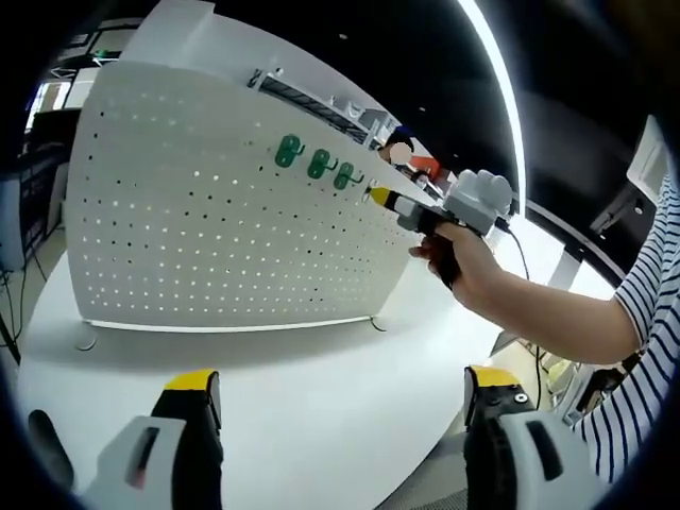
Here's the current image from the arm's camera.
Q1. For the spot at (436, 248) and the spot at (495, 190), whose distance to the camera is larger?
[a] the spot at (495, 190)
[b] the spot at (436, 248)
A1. b

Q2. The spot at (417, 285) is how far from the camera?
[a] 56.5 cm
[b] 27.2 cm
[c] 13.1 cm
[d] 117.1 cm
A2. d

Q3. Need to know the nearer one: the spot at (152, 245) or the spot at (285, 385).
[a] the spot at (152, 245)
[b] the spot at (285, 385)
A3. a

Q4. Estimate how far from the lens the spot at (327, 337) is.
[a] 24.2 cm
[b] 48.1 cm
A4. b

